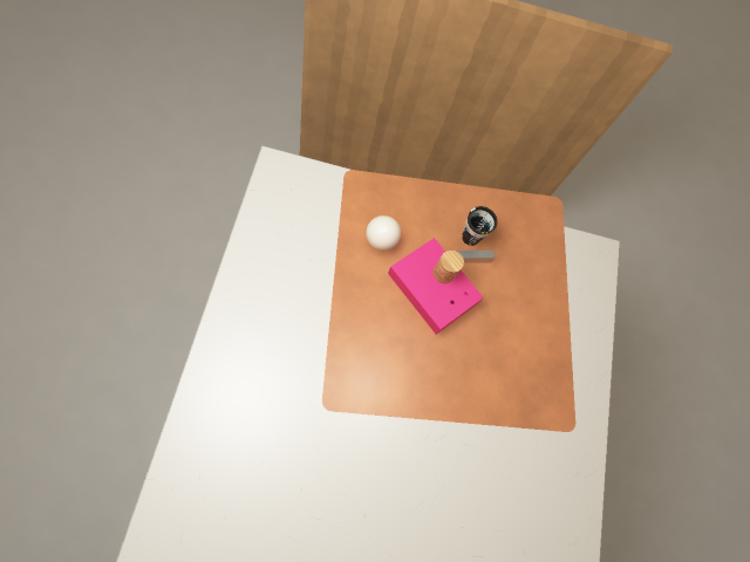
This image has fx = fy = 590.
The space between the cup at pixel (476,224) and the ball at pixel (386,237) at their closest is 4.2 inches.
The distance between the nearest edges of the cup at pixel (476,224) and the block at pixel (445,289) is 1.9 inches.
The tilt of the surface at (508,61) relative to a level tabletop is 90°.
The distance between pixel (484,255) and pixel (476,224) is 2.3 inches.
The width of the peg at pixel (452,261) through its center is 1.4 inches.
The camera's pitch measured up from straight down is 22°.
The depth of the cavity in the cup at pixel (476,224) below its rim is 2.6 inches.
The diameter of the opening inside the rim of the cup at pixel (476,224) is 1.7 inches.
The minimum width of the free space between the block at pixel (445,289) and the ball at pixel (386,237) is 1.0 inches.
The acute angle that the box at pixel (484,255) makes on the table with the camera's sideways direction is 3°.
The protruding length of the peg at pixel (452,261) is 2.0 inches.
